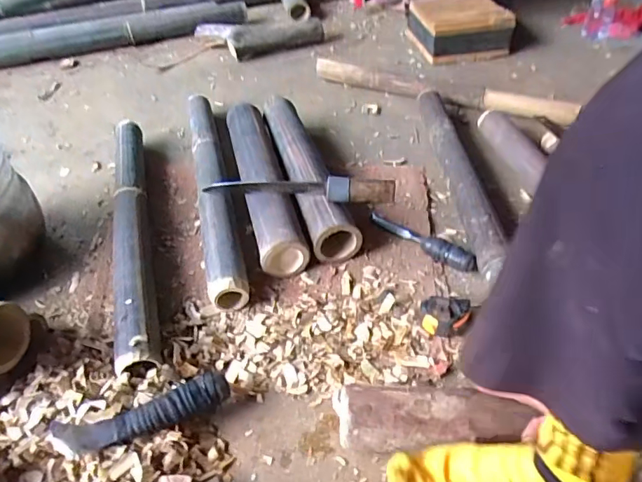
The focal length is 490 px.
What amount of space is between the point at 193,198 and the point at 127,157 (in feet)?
0.471

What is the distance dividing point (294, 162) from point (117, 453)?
553 mm

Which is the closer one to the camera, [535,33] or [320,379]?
[320,379]

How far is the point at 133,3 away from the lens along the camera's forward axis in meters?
1.556

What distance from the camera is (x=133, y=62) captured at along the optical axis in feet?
4.545

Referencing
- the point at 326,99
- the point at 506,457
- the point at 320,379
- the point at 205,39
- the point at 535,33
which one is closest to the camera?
the point at 506,457

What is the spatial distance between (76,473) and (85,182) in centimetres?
62.2

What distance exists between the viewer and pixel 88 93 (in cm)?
125.9

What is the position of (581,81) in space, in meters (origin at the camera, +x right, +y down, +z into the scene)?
(0.658, -0.403, 1.235)

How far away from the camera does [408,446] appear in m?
0.548

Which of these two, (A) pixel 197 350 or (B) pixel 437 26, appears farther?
(B) pixel 437 26

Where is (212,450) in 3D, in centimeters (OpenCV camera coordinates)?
(-12.9, 25.0, 58.4)

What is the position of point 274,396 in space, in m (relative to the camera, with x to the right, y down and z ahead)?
(-0.061, 0.202, 0.637)

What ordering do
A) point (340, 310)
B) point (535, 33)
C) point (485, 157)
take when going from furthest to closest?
point (535, 33), point (485, 157), point (340, 310)

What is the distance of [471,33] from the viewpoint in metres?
1.251

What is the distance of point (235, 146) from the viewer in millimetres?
985

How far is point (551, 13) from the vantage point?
4.389 feet

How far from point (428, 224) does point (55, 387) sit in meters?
0.611

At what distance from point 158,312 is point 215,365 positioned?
0.122 metres

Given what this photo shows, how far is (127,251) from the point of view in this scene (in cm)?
74.5

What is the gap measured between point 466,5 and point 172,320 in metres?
1.106

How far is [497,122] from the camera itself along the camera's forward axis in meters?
0.993
